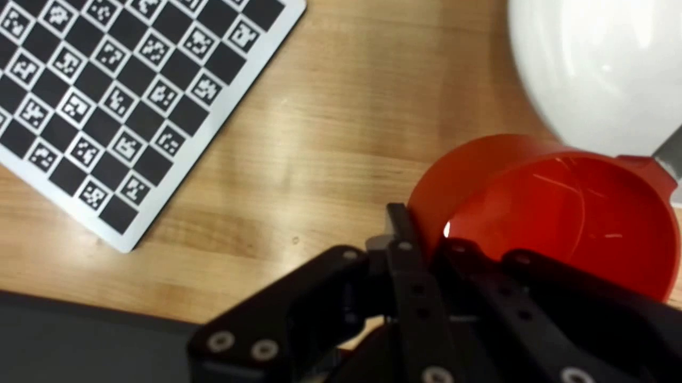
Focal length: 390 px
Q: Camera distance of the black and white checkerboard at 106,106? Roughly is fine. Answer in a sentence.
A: That's 0.25 m.
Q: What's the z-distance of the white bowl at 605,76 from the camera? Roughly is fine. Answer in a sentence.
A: It's about 0.22 m away.
